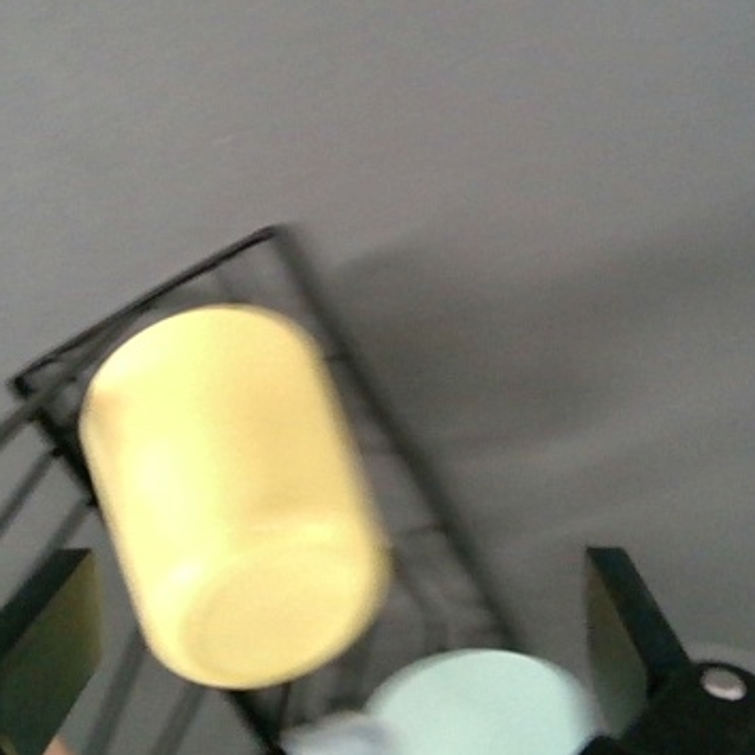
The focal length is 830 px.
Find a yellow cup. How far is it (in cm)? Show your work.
Location: (214, 431)
Opposite edges: (173, 316), (295, 676)
Span in pixels = √((295 − 173)² + (676 − 316)²) = 380 px
Real span ≈ 9.9 cm
Distance = focal length × real span ÷ span in pixels = 830 × 9.9 ÷ 380 = 21.6 cm
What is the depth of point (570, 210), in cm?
31.9
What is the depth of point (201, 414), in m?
0.211
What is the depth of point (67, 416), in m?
0.352
